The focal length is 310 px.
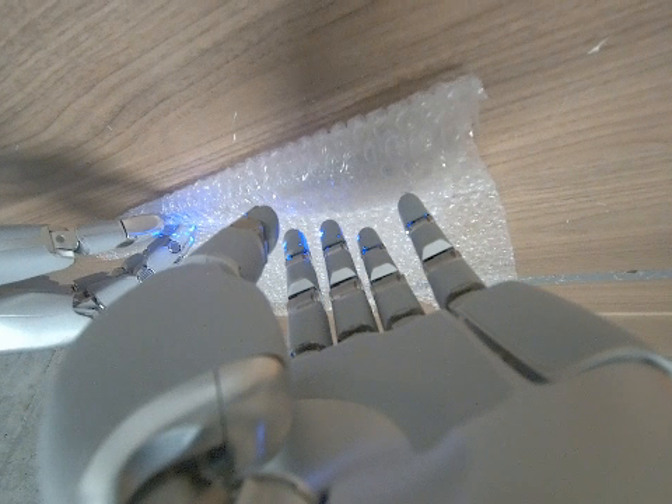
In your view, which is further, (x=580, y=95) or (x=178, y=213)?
(x=178, y=213)

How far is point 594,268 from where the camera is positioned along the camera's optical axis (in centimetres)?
28.8

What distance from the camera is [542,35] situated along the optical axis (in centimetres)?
14.0

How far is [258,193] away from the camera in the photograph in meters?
0.228

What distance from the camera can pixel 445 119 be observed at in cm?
17.1

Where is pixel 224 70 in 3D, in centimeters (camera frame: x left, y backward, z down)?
(6.1, -17.1, -9.1)

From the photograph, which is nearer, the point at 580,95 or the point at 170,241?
the point at 580,95

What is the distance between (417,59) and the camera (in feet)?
0.505

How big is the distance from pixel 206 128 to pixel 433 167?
149mm

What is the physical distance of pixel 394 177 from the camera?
0.199 m

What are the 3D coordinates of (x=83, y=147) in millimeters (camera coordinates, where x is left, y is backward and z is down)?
(199, -239, -75)

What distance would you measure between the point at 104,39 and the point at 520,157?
243 mm

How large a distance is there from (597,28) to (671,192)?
5.23 inches

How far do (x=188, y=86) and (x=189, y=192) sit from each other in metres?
0.098

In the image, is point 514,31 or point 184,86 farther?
point 184,86

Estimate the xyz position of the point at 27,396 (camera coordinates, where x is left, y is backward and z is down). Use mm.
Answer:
(719, -689, 310)

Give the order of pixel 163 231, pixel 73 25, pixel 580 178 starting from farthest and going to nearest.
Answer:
pixel 163 231
pixel 580 178
pixel 73 25

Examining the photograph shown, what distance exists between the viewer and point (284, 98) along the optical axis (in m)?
0.181

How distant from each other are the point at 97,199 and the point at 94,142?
0.089 metres

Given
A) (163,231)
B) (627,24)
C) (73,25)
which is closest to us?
(627,24)

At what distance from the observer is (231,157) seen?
0.225 metres

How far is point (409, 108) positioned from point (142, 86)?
158mm

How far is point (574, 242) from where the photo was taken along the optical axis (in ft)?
0.858
